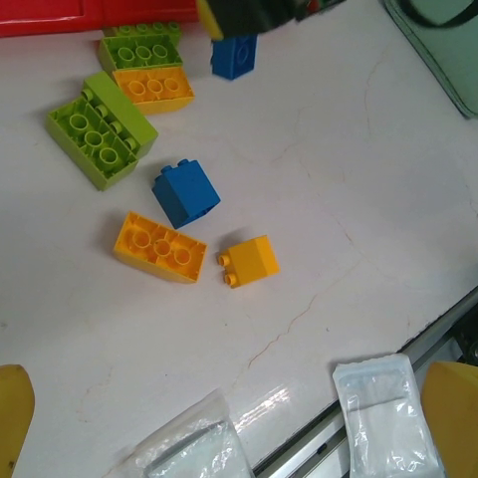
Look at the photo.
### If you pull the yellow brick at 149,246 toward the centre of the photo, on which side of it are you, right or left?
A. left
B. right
B

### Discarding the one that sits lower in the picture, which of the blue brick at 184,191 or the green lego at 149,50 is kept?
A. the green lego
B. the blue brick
A

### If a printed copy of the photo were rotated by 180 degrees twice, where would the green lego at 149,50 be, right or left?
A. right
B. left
B

